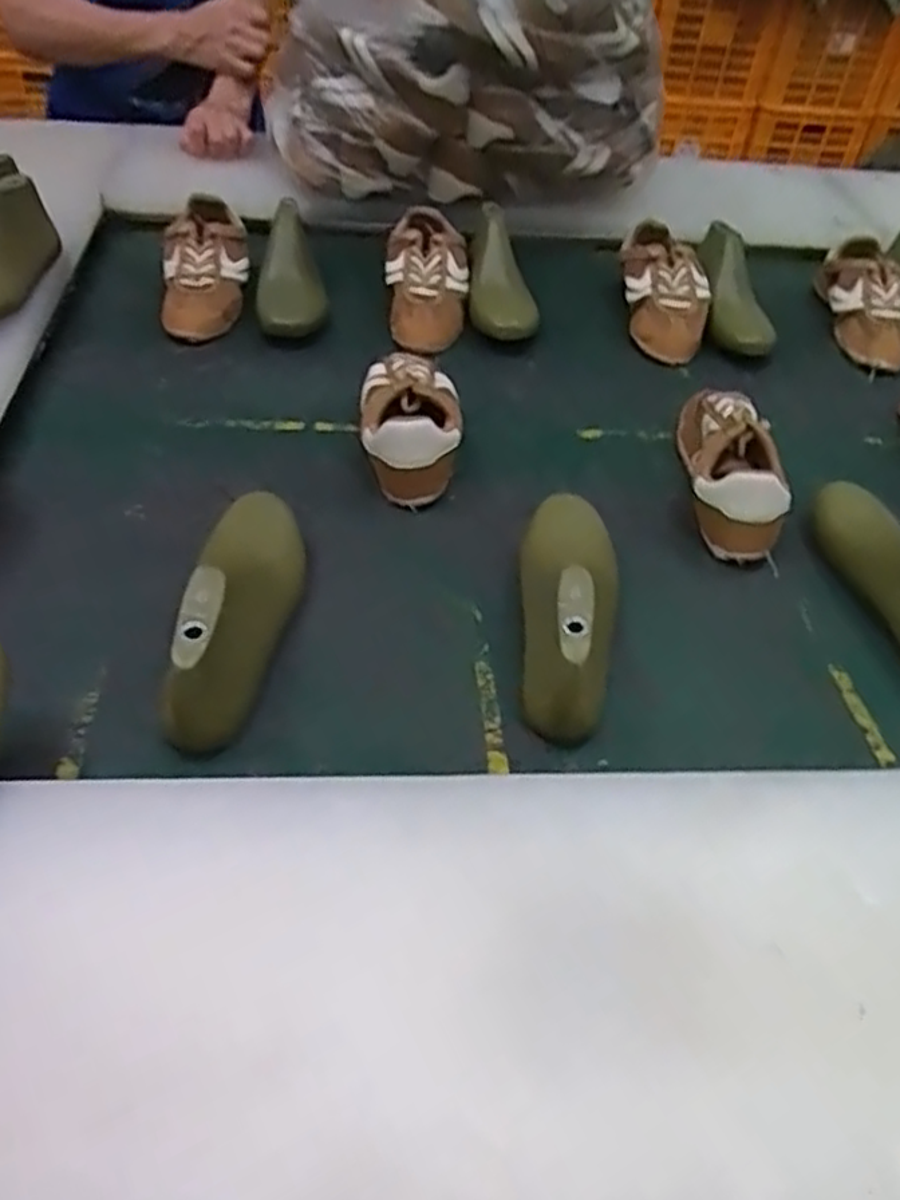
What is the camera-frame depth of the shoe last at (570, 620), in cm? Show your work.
Edge pixels: (565, 493), (571, 745)
Physical size parallel to the image plane ≈ 18.4 cm
Size in the image = √((571 - 565)² + (745 - 493)²) = 252 px
Focal length ≈ 890 px
Distance from the camera = focal length × physical size / size in the image = 890 × 18.4 / 252 = 65.0 cm
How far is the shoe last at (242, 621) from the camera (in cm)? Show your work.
Edge pixels: (282, 500), (173, 747)
Physical size parallel to the image plane ≈ 18.7 cm
Size in the image = √((282 - 173)² + (747 - 500)²) = 270 px
Distance from the camera = focal length × physical size / size in the image = 890 × 18.7 / 270 = 61.6 cm
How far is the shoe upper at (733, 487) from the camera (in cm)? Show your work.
Edge pixels: (708, 389), (755, 562)
Physical size parallel to the image plane ≈ 16.3 cm
Size in the image = √((755 - 708)² + (562 - 389)²) = 179 px
Distance from the camera = focal length × physical size / size in the image = 890 × 16.3 / 179 = 81.0 cm
